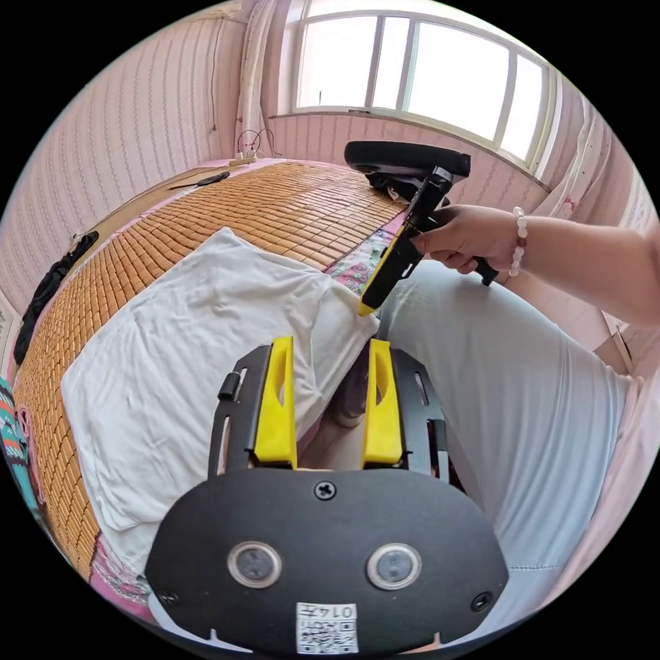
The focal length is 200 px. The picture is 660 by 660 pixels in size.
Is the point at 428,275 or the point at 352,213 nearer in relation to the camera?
the point at 428,275

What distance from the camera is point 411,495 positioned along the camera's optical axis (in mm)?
41

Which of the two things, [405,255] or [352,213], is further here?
[352,213]

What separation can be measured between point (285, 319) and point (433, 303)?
0.192 metres

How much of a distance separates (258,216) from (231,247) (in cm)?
18.5

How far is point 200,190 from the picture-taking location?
0.641 metres

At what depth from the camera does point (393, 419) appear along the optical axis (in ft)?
0.231

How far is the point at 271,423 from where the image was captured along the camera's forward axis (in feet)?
0.226

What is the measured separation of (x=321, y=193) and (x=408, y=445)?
2.252 ft

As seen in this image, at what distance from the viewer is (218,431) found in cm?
6.4

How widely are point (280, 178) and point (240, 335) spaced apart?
797mm

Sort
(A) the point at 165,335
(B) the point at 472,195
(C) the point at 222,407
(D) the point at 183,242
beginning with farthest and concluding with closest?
(B) the point at 472,195
(D) the point at 183,242
(A) the point at 165,335
(C) the point at 222,407

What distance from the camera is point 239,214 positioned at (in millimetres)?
444

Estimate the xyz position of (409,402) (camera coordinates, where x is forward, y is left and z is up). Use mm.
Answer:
(77, -34, -31)

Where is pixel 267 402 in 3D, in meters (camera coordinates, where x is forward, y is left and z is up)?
(0.077, 0.027, -0.031)

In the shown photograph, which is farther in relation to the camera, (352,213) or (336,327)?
(352,213)

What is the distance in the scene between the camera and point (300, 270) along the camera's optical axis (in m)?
0.269

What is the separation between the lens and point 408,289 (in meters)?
0.278

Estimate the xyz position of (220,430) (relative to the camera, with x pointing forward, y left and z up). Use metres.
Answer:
(0.065, 0.044, -0.039)

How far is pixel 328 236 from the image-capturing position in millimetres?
374

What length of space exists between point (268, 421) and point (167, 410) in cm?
18.6

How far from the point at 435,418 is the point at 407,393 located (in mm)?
17

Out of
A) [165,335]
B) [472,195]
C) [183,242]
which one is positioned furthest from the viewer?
[472,195]
